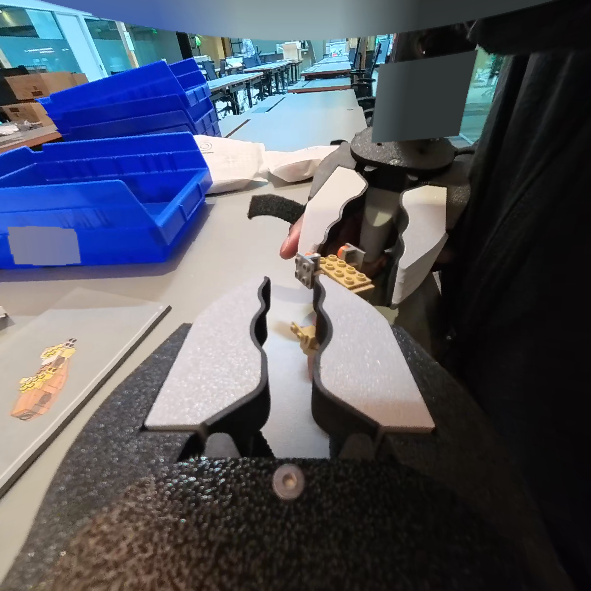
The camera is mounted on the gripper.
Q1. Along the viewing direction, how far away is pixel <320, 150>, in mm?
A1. Pixel <320, 150> has a depth from the camera of 521 mm.

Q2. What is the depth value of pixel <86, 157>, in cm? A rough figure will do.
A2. The camera sees pixel <86, 157> at a depth of 43 cm.

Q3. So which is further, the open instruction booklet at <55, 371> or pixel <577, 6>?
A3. Comparing pixel <577, 6> and the open instruction booklet at <55, 371>, the more distant object is the open instruction booklet at <55, 371>.

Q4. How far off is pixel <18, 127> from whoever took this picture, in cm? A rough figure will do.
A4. The estimated depth of pixel <18, 127> from the camera is 174 cm.

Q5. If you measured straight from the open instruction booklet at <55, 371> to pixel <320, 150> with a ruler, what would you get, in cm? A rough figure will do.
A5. The distance separating the open instruction booklet at <55, 371> and pixel <320, 150> is roughly 52 cm.

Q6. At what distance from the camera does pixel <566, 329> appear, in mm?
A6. The depth of pixel <566, 329> is 118 mm.

